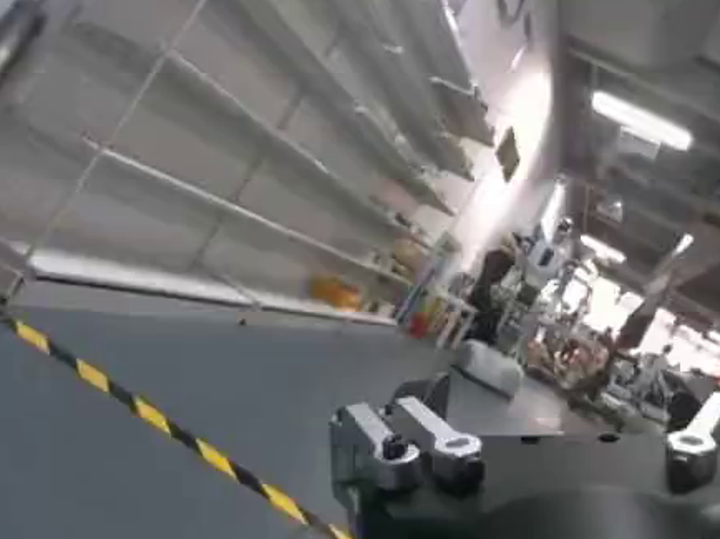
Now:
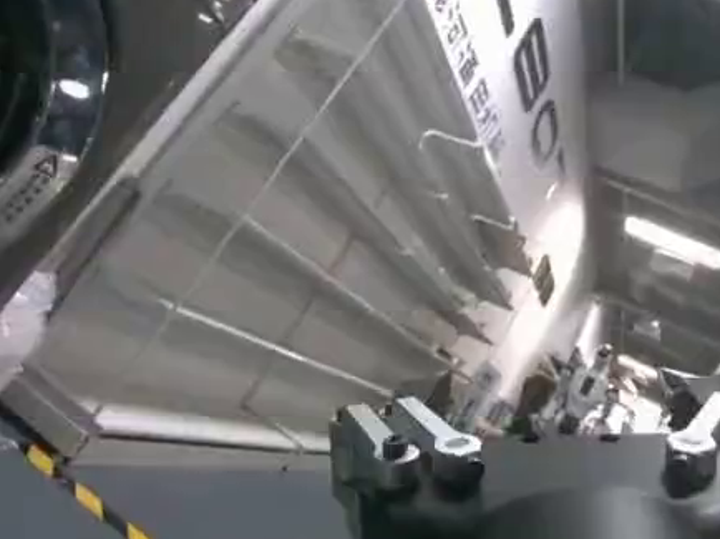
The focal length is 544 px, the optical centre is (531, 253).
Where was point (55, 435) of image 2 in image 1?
out of view
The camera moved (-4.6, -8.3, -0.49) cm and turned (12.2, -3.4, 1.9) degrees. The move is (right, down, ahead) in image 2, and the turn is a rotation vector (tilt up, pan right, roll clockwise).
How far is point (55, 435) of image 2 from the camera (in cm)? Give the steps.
In image 1: out of view, so can't triangulate
Depth by eye ≈ 138.9 cm
